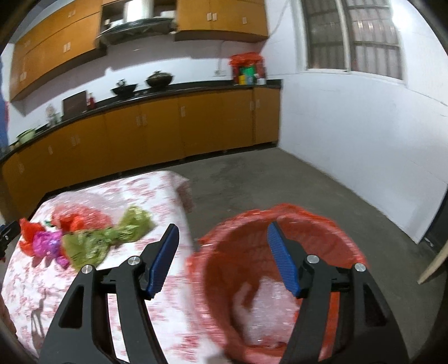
the red liner at <322, 232> → pixel <279, 118> length: 190.3 centimeters.
pixel <258, 195> → pixel <222, 330> length: 114.2 centimeters.
pixel <276, 101> → pixel <298, 203> length: 127.2 centimeters.
pixel <320, 228> → pixel <324, 156> length: 141.6 centimeters.
